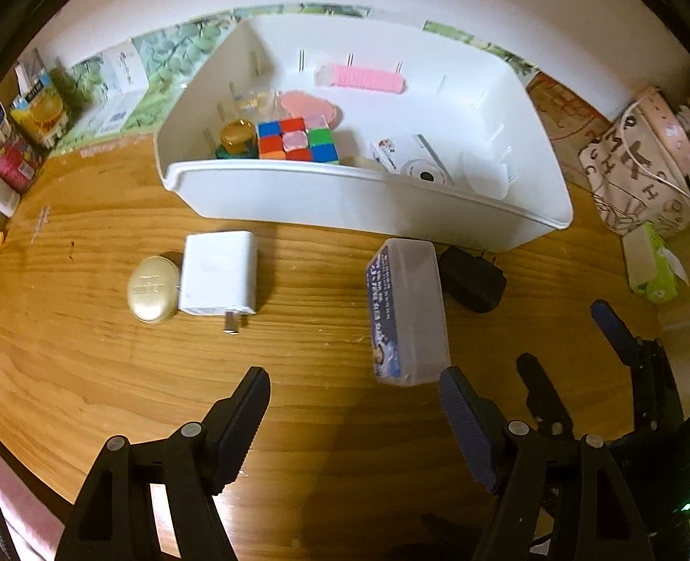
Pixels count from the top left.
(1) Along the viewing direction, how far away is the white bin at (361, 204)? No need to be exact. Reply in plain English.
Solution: Along the camera's viewing axis, the white bin at (361, 204) is 185mm out.
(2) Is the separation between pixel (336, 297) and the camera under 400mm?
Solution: yes
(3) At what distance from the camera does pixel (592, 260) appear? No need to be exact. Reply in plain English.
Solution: Measured from the camera, pixel (592, 260) is 266mm away.
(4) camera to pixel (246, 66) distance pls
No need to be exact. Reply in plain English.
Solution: In this image, the depth of pixel (246, 66) is roughly 247mm.
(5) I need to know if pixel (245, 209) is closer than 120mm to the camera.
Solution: no
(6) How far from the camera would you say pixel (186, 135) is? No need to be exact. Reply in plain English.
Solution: Pixel (186, 135) is at a depth of 179mm.
